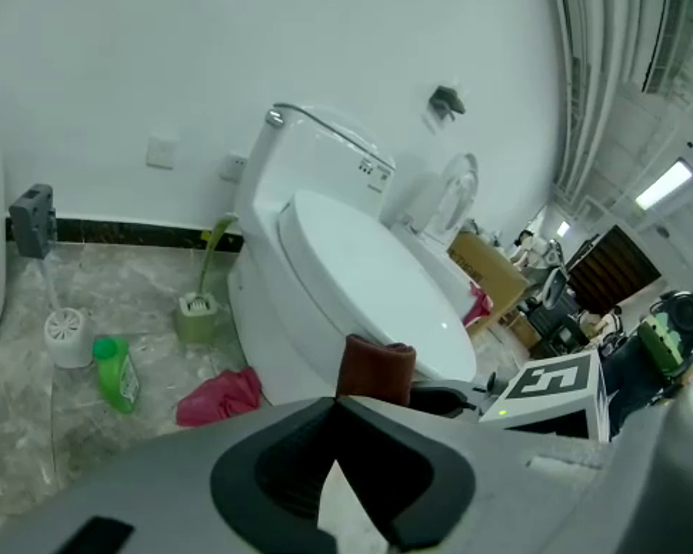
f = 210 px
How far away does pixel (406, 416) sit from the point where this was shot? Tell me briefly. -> Roughly 8.3cm.
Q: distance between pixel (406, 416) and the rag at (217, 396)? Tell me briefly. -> Around 51.6cm.
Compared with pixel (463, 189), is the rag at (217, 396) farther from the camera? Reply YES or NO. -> NO
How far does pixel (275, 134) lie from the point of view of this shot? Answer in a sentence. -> The camera is 42.3cm from pixel (275, 134).
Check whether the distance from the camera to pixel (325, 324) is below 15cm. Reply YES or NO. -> NO
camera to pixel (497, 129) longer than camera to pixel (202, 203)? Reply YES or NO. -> YES
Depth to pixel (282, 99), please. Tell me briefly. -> Close to 59.8cm.
